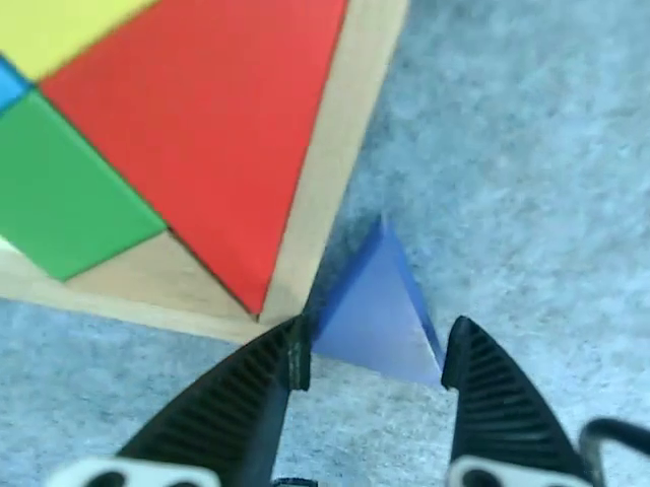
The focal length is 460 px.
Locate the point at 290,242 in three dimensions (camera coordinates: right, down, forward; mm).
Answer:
(-10, 0, 103)

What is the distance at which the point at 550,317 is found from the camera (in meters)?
0.127

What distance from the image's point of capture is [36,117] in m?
0.085

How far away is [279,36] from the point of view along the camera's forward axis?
76mm

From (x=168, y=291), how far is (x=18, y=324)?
57 millimetres

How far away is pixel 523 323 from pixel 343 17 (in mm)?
96

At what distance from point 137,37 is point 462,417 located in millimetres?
89

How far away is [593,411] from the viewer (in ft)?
0.503

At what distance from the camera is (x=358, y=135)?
87mm

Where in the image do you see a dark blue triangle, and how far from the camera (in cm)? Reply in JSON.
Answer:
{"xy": [375, 307], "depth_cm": 11.5}

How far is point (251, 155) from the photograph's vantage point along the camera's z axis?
8.9cm

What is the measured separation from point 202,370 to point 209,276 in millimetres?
51

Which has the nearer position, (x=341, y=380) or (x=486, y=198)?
(x=486, y=198)

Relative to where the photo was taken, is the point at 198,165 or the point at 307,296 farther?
the point at 307,296

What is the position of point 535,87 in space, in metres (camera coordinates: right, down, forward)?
(0.039, -0.030, 0.090)

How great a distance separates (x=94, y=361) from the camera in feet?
0.475

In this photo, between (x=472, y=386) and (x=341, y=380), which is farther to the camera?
(x=341, y=380)

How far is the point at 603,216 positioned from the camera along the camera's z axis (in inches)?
4.23
